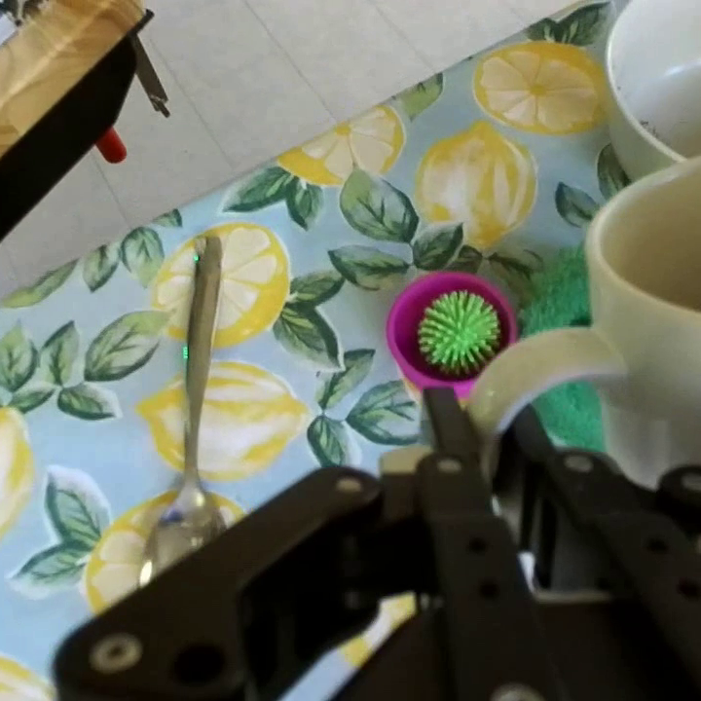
(1) With x increasing to the right across the image, is the x-coordinate of the spoon seen at (191, 522) greater than that of the green sponge seen at (559, 308)?
Solution: no
(2) Turning the image 90 degrees counterclockwise, in which half would the spoon seen at (191, 522) land, bottom or top?
Solution: bottom
(3) Of the left or right border of the picture, which does the green spiky ball seen at (459, 327) sit nearer to?
Solution: right
(4) If I poke the green spiky ball seen at (459, 327) on its right side, will it slide toward the centre of the photo?
Solution: yes
